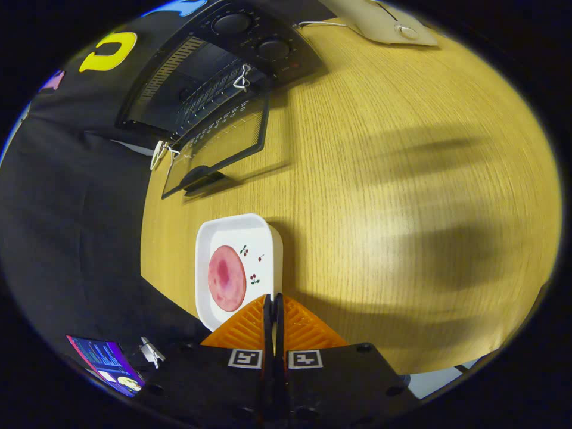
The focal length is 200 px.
Query: Depth reading at the wooden table near (x=400, y=179)? Use cm. Use a full sentence.
Result: The wooden table near (x=400, y=179) is at a depth of 13 cm.
Query: Between the spot at pixel (x=371, y=319) and the spot at pixel (x=279, y=129), which is nearer the lens? Use a full sentence.
Result: Comparing the spot at pixel (x=279, y=129) with the spot at pixel (x=371, y=319), the nearer to the camera is the spot at pixel (x=371, y=319).
Query: From where the camera sits, does the handle near (x=198, y=179) lie nearer than the spot at pixel (x=420, y=224)?
Result: no
Query: What's the front-to-back distance from the spot at pixel (x=198, y=350) to the spot at pixel (x=275, y=276), relative to the camera? Use cm. Use a full sentence.
Result: Subtracting the depth of the spot at pixel (x=198, y=350) from that of the spot at pixel (x=275, y=276) gives 8 cm.
Query: Please tell me the depth of the spot at pixel (x=136, y=193) as seen from the camera. Use cm. Tell me briefly.
Result: The depth of the spot at pixel (x=136, y=193) is 80 cm.
